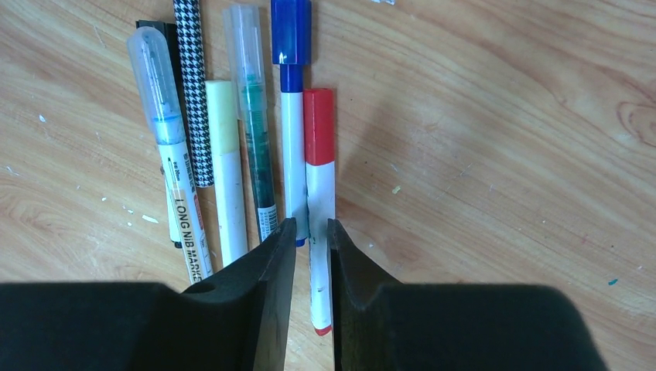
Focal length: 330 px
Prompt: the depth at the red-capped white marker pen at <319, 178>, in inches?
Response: Estimated at 5.5 in.

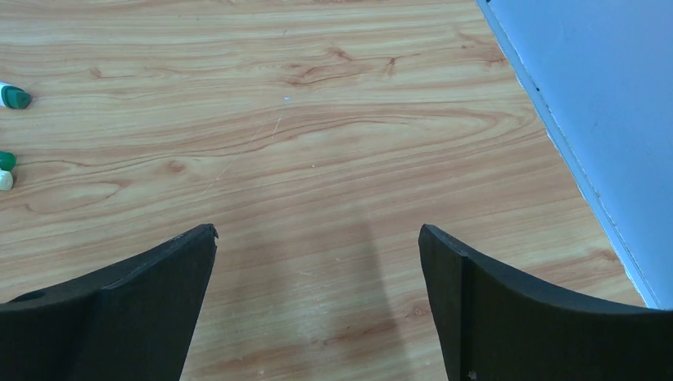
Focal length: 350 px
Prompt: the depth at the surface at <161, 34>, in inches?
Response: Estimated at 9.3 in.

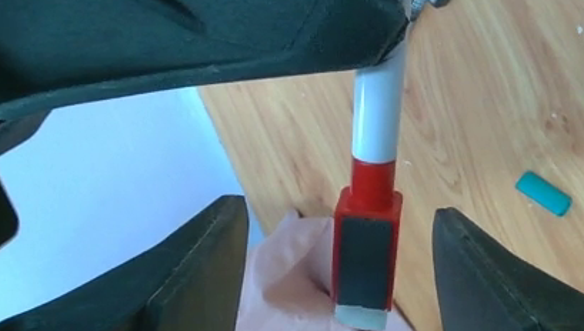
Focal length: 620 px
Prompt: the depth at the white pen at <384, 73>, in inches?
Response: Estimated at 4.3 in.

